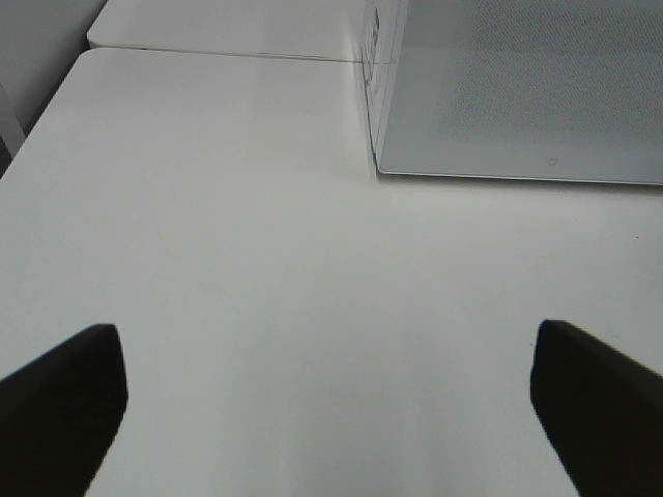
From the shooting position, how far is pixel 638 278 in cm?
44.9

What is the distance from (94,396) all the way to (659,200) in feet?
1.827

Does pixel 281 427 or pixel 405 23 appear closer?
pixel 281 427

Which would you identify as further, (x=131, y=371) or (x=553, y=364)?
(x=131, y=371)

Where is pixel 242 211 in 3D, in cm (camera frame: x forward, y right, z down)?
(49.5, -8.4, -1.4)

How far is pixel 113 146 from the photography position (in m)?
0.553

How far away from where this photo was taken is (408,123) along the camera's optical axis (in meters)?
0.466

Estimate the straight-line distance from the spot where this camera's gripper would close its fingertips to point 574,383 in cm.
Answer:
5.2

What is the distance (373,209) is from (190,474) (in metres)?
0.279

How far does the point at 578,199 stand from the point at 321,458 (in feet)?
1.167

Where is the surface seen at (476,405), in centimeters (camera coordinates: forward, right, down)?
(37.3, 10.6, 13.0)

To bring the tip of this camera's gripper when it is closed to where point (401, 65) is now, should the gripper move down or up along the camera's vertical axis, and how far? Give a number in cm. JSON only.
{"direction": "up", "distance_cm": 16.8}

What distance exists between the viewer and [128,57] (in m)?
0.673

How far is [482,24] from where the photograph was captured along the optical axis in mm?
398

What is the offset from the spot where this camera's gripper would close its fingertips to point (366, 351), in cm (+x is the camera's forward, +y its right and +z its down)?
(27.8, 2.9, 6.6)

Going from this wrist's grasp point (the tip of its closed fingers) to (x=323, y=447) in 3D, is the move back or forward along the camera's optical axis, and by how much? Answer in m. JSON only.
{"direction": "forward", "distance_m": 0.227}

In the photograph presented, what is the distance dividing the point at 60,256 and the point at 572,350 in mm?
446

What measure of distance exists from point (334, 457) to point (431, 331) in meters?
0.126

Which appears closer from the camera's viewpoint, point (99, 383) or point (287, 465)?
point (99, 383)

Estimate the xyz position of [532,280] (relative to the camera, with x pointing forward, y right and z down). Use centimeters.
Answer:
(44.6, 17.6, 4.7)

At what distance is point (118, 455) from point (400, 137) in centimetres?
34.1

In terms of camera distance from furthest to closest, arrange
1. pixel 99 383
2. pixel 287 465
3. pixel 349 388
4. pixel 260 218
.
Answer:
pixel 260 218
pixel 349 388
pixel 287 465
pixel 99 383

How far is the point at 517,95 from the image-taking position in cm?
44.6

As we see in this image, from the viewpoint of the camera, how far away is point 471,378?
0.386 metres

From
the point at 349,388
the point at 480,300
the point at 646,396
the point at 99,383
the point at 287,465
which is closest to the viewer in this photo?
the point at 646,396

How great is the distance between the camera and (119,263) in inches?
17.58

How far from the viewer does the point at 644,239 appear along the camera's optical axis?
0.478 metres
